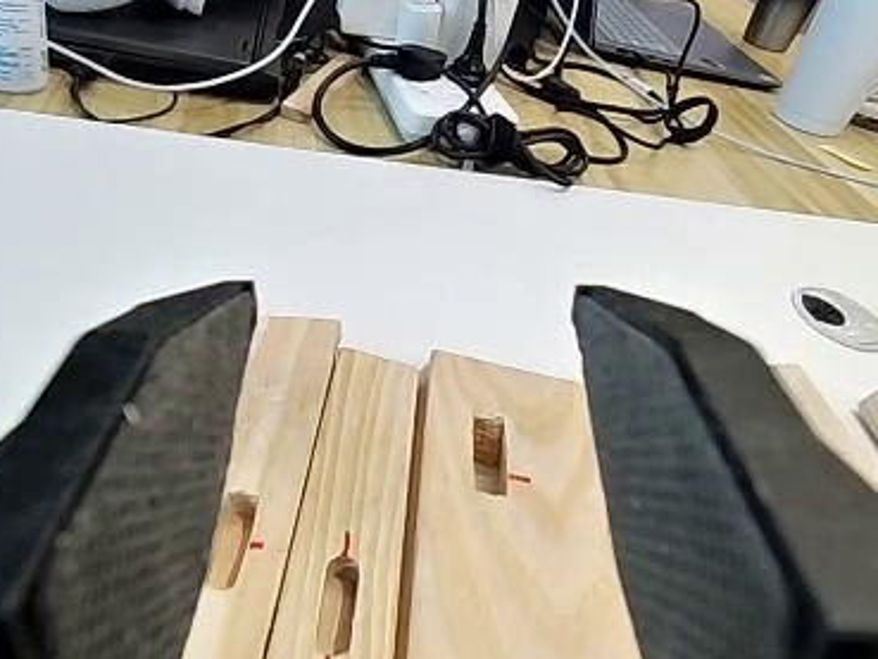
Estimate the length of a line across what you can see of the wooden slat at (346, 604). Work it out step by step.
Actual size ≈ 3.5 cm
Opposite edges: (283, 590), (399, 616)
Size in pixels = √((399 − 283)² + (616 − 590)²) = 119 px
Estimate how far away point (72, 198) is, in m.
0.367
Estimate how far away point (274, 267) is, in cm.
36.3
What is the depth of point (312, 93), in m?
0.536
